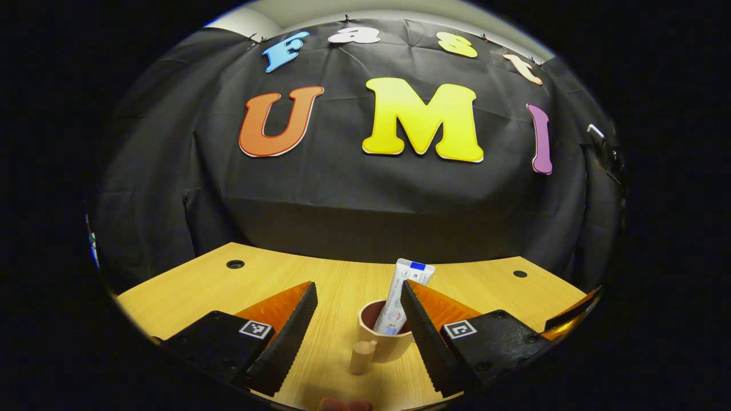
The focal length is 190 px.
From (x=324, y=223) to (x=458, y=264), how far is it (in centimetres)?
39.8

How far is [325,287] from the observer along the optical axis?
1.105 ft

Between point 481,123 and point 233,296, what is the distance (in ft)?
2.552

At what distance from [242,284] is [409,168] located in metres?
0.496

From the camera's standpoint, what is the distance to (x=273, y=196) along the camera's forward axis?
0.462 m

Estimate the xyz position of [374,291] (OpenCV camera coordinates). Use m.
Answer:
(0.022, 0.182, 0.338)

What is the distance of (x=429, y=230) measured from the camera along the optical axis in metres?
0.469

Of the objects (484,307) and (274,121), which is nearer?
(484,307)

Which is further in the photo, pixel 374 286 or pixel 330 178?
pixel 330 178

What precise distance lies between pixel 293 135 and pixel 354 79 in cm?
27.6

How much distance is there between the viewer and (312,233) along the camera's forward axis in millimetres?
480

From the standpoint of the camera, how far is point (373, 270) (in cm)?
43.2

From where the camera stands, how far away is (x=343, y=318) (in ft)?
0.815

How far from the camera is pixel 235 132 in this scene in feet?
1.448

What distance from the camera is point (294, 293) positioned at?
115 millimetres

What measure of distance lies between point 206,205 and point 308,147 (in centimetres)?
43.6

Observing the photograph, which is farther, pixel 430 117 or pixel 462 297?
pixel 430 117

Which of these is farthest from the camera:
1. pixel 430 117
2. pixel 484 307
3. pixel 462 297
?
pixel 430 117

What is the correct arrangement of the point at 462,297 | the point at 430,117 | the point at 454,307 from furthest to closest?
the point at 430,117 → the point at 462,297 → the point at 454,307

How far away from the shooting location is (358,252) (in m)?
0.489

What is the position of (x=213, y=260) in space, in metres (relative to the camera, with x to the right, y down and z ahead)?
(-0.393, 0.144, 0.345)

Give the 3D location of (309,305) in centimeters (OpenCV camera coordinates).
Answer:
(-4.0, 7.9, 11.5)

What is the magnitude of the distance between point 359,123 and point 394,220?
1.022 ft
